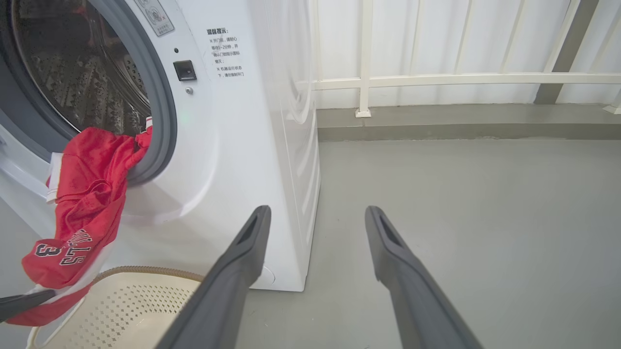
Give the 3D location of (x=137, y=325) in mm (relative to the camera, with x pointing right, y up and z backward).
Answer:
(-350, -314, -470)

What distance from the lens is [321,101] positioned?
1.126 m

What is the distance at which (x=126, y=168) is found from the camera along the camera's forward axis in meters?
0.353

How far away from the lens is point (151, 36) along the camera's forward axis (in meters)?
0.247

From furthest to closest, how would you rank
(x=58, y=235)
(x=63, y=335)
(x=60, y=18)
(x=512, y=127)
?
(x=512, y=127) → (x=60, y=18) → (x=63, y=335) → (x=58, y=235)

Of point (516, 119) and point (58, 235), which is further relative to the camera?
point (516, 119)

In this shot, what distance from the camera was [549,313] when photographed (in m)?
0.403

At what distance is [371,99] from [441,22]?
1.296 feet

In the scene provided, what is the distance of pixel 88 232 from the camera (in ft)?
0.939

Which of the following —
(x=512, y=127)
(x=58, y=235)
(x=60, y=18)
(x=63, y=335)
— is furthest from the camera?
(x=512, y=127)

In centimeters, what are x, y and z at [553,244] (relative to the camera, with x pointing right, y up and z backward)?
(56.4, -16.4, -51.3)

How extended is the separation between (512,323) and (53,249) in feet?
2.268

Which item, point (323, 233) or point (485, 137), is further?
point (485, 137)

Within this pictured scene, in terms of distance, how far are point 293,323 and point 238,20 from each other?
49.2 centimetres

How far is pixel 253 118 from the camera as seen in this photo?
267mm

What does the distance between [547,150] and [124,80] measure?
1370mm

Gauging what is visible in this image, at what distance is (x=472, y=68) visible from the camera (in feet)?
3.179

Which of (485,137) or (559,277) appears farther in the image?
(485,137)

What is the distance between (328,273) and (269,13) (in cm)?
49.2

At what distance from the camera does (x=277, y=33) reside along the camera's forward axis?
28.6cm

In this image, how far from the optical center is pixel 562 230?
54.2cm

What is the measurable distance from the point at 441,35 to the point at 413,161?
0.525 m

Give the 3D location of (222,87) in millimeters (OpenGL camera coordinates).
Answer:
(-91, 91, -251)
